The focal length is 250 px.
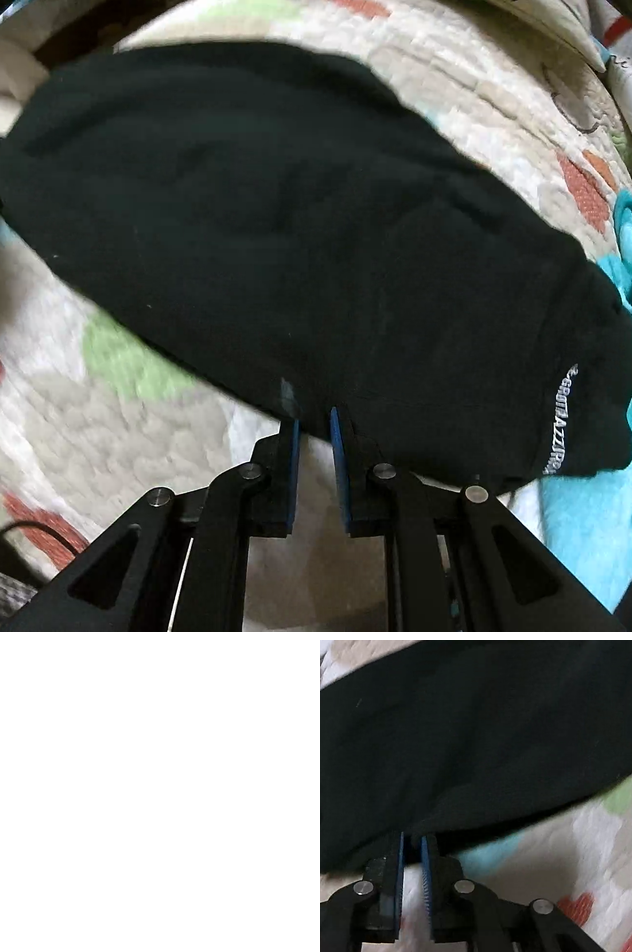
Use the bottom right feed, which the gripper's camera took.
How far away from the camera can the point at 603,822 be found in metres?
0.199

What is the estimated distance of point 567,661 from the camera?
21.7 centimetres

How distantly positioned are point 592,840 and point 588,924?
0.067 metres

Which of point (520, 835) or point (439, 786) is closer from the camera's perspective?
point (439, 786)

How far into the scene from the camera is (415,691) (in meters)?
0.162

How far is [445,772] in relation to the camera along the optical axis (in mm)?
151

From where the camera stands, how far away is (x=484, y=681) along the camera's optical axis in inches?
7.13

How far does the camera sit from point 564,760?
7.12 inches

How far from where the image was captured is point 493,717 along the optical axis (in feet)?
0.577

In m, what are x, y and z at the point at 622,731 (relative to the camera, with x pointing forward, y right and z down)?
(0.211, 0.146, -0.055)

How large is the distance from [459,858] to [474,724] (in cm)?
8.8

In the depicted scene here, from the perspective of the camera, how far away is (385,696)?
15.2 cm

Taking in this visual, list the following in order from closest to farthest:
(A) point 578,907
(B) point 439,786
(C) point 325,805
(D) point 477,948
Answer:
(D) point 477,948 → (C) point 325,805 → (B) point 439,786 → (A) point 578,907

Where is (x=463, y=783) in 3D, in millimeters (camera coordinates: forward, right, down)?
(155, -8, -8)

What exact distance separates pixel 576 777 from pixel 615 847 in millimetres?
78

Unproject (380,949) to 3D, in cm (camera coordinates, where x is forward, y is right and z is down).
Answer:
(13.5, -5.4, 10.2)

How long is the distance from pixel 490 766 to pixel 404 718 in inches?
2.53

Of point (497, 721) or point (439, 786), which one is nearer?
point (439, 786)

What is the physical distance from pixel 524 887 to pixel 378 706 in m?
0.155

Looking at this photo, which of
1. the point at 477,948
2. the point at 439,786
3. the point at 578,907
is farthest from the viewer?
the point at 578,907

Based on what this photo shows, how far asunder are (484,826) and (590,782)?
3.68 inches

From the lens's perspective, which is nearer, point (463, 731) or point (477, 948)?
point (477, 948)

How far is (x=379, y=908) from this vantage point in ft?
0.234
